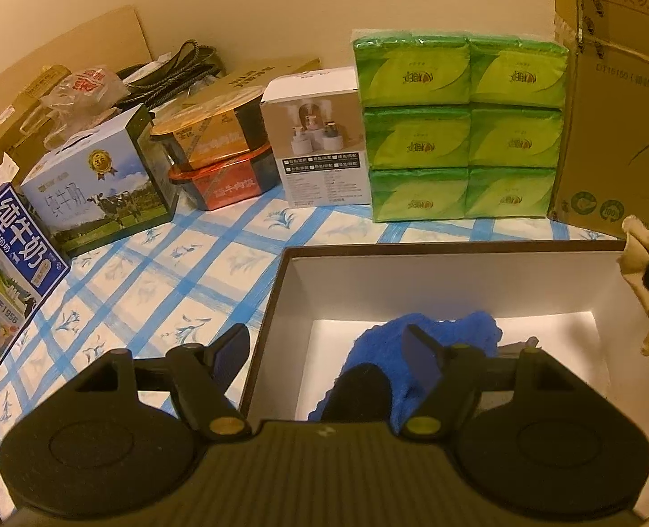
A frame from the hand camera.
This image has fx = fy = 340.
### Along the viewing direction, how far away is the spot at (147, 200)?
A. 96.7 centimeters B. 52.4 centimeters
B

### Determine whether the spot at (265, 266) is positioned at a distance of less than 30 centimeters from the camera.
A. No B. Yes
A

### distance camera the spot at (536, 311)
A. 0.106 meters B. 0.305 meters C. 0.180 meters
B

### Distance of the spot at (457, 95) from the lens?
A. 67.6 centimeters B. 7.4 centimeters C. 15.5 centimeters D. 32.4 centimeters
D

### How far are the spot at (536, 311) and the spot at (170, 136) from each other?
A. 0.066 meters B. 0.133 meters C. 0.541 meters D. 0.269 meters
C

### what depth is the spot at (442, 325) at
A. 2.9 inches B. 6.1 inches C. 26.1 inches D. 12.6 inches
D

